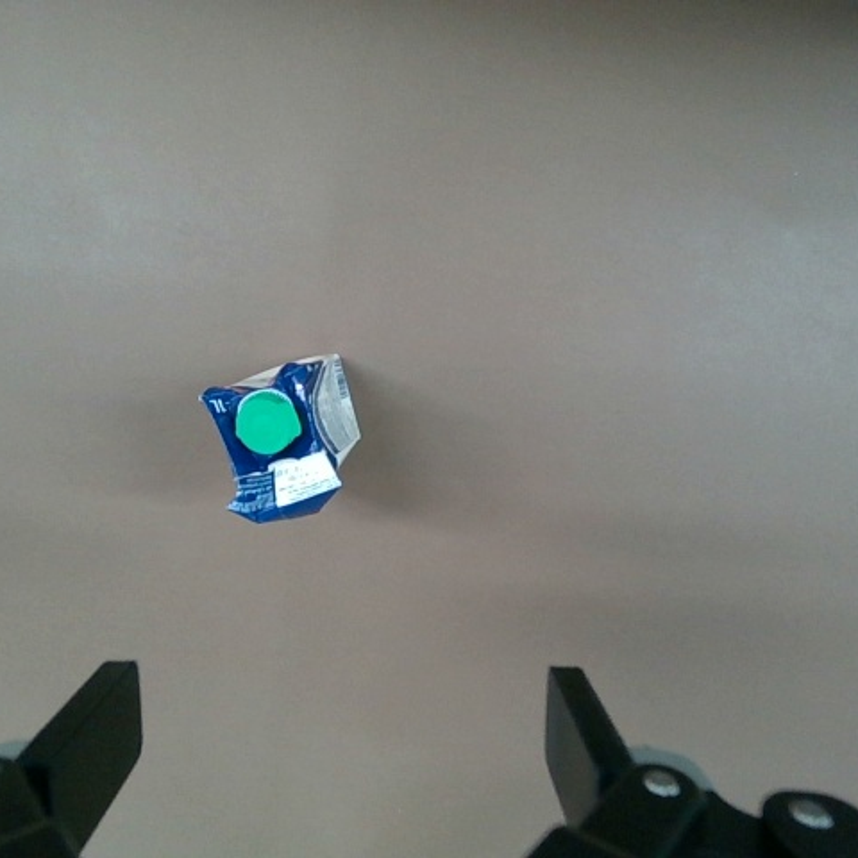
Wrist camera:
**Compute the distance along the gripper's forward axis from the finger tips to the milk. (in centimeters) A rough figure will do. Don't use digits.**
Twenty centimetres

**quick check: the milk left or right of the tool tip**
Left

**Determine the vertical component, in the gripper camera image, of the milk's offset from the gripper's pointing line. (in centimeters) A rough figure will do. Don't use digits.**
Up three centimetres

